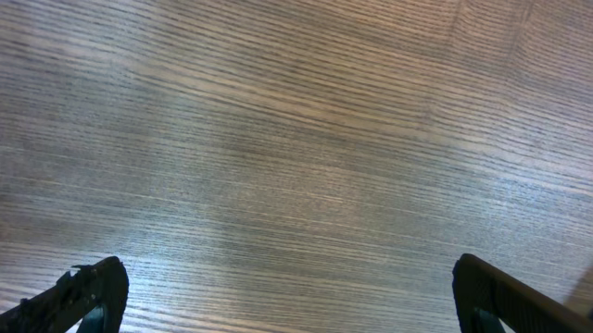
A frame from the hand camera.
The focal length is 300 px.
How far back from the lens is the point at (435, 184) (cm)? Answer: 17.2
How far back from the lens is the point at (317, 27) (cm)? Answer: 15.2
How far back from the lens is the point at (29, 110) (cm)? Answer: 14.7
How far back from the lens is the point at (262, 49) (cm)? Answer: 15.2
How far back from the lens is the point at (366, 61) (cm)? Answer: 15.7
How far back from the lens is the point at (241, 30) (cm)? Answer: 14.9
